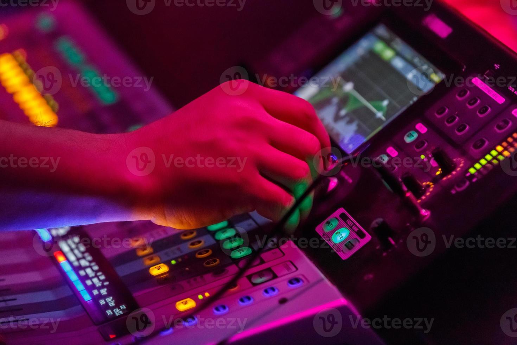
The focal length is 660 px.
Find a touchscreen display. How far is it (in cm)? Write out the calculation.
Location: (369, 86)
Edges: (320, 118), (420, 54)
Span in the image = √((420 - 320)² + (118 - 54)²) = 119 px
Physical span ≈ 11.6 cm
Distance from the camera = focal length × physical span / span in the image = 660 × 11.6 / 119 = 64.3 cm
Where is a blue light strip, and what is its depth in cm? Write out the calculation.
Location: (75, 280)
Edges: (62, 261), (89, 300)
Span in the image = √((89 - 62)² + (300 - 261)²) = 47 px
Physical span ≈ 4.3 cm
Distance from the camera = focal length × physical span / span in the image = 660 × 4.3 / 47 = 60.4 cm
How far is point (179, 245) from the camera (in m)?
0.608
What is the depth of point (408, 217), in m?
0.589
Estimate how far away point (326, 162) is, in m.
0.622
